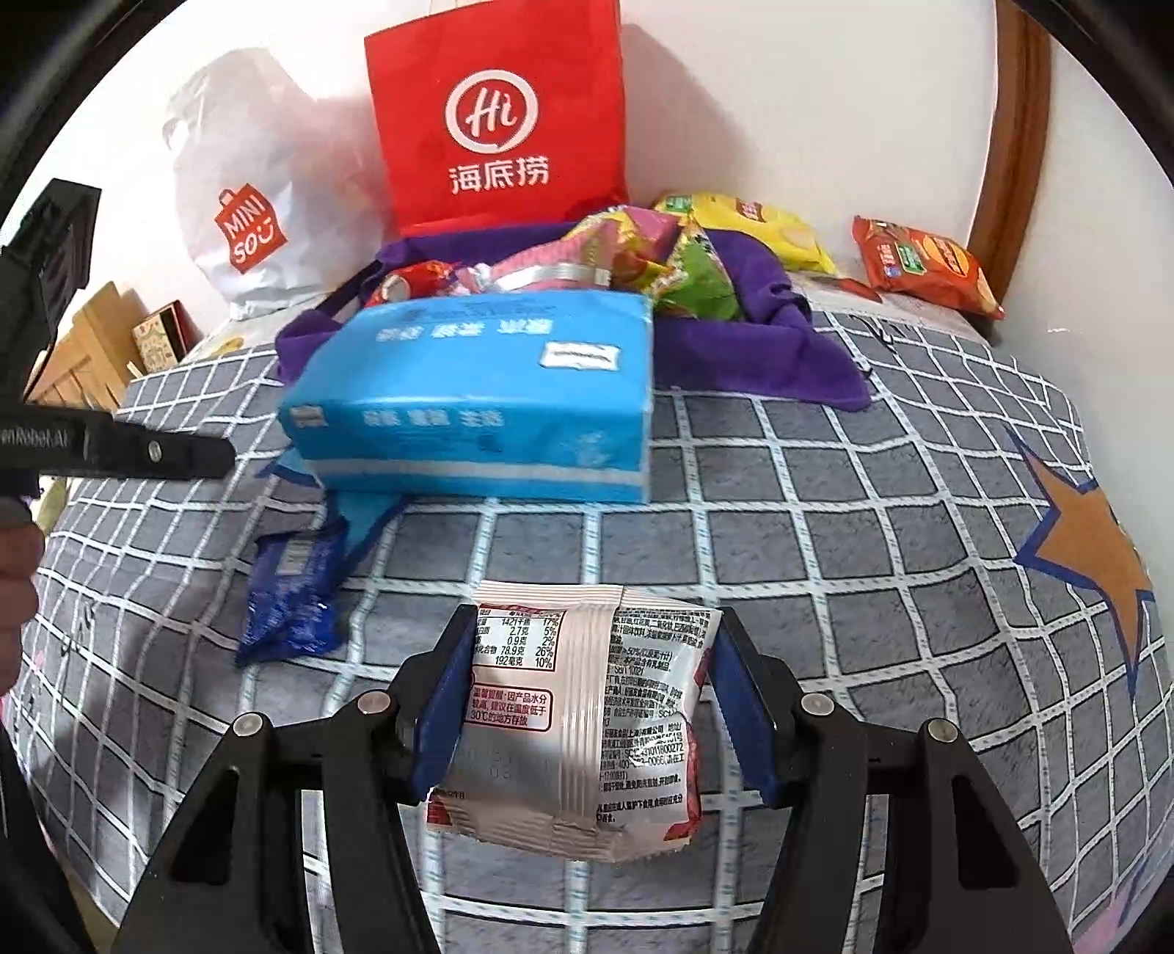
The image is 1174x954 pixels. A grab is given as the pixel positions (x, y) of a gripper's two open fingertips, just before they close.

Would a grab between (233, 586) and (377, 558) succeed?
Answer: Yes

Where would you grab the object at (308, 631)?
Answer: [[241, 596], [362, 577]]

